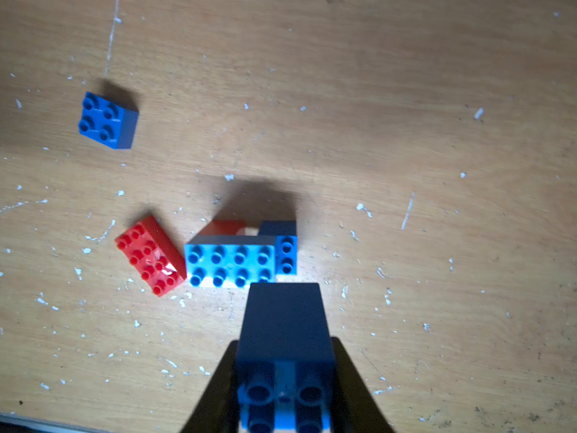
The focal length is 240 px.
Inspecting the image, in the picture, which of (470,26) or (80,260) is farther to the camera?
(80,260)

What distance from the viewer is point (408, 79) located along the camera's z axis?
0.19m

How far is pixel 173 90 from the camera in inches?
7.67

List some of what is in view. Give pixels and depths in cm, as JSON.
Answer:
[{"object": "scuffed pale wooden floor", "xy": [451, 112], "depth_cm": 19.9}, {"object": "red-orange long studded brick", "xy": [149, 255], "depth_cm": 20.7}, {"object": "light blue long studded brick", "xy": [231, 262], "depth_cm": 16.8}, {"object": "dark blue square leg brick", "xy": [286, 257], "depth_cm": 18.7}, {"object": "red-orange square brick", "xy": [225, 227], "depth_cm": 20.8}]

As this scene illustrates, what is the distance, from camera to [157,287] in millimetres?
216

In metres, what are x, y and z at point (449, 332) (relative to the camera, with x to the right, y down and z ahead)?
(0.157, 0.106, 0.247)

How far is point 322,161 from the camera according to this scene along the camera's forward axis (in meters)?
0.21

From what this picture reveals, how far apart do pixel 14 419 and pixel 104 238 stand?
274mm

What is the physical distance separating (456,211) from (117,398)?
404 millimetres

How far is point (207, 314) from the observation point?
9.69 inches

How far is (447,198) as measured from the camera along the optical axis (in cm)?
21.5

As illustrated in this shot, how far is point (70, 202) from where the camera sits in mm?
218

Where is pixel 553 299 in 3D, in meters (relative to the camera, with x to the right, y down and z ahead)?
(0.244, 0.071, 0.238)

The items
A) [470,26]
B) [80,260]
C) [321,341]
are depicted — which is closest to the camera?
[321,341]

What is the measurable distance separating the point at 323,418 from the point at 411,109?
20.4 centimetres

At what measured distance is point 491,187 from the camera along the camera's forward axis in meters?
0.21

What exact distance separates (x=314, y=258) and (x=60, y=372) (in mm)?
318

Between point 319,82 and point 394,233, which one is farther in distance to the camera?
point 394,233
